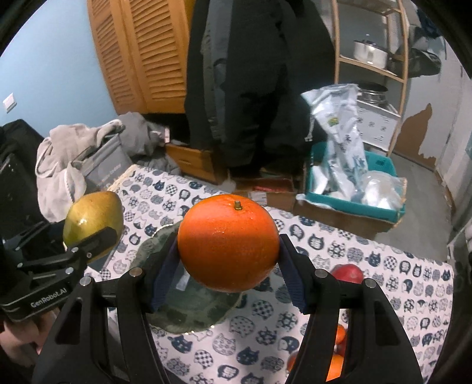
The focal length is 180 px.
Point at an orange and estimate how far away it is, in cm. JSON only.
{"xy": [227, 236], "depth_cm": 8.9}
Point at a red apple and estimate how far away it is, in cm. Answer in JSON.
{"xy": [348, 272], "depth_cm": 24.6}
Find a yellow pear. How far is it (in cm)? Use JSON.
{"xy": [96, 211], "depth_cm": 13.6}
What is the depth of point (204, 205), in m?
0.11
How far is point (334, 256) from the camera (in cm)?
31.8
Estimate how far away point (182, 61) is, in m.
0.56
